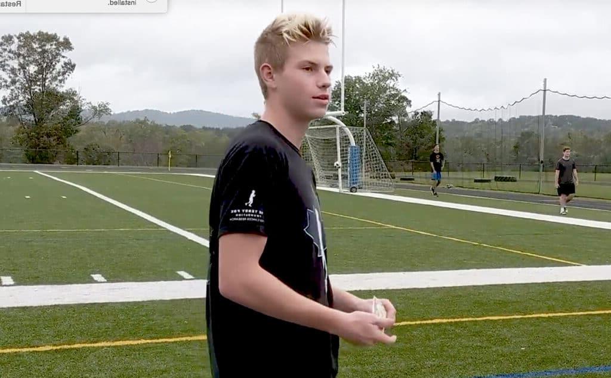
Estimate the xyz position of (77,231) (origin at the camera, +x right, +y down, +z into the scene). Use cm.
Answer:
(-375, 69, 1152)

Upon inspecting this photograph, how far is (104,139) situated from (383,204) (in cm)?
4905

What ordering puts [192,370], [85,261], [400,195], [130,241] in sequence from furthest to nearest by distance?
[400,195] → [130,241] → [85,261] → [192,370]

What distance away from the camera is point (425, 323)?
569 cm

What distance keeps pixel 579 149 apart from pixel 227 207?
3200 centimetres

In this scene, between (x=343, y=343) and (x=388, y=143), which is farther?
(x=388, y=143)

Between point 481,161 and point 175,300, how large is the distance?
86.7 feet

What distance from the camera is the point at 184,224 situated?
12898mm

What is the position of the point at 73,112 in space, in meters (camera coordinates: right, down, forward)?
(-19.71, -6.45, 59.22)

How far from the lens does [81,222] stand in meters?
12.9

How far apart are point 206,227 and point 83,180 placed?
1925 centimetres

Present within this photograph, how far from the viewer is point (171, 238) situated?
10.8 metres

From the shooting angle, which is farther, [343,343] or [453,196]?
[453,196]

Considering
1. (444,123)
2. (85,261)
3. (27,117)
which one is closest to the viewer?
(85,261)

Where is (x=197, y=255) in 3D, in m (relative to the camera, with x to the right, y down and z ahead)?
(-1.42, 0.88, 9.19)

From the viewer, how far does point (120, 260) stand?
8.57m

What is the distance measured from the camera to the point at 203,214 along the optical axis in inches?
594

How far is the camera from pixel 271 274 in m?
1.61

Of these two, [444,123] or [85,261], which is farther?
[444,123]

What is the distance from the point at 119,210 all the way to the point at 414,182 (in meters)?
22.6

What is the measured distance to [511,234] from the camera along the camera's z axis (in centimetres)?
1232

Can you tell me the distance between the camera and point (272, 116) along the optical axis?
1752 mm

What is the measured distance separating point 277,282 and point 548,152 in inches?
1071
